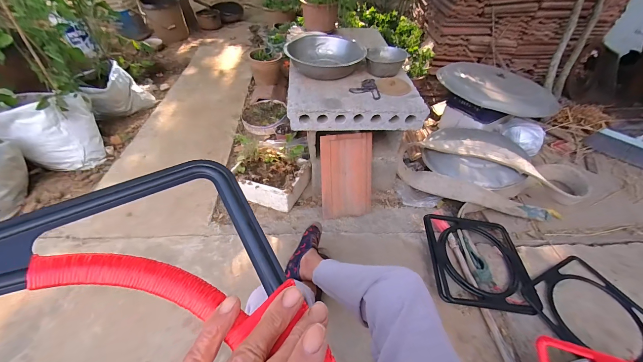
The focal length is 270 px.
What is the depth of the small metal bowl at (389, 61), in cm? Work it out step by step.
Endpoints: (365, 57), (408, 57)
Real size ≈ 17.9 cm
Size in pixels = 408 − 365 = 43 px
Distance = focal length × real size ÷ size in pixels = 270 × 17.9 ÷ 43 = 112.4 cm
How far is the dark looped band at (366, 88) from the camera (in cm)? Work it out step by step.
Endpoints: (349, 89), (380, 98)
Real size ≈ 12.6 cm
Size in pixels = √((380 − 349)² + (98 − 89)²) = 32 px
Distance = focal length × real size ÷ size in pixels = 270 × 12.6 ÷ 32 = 106.3 cm
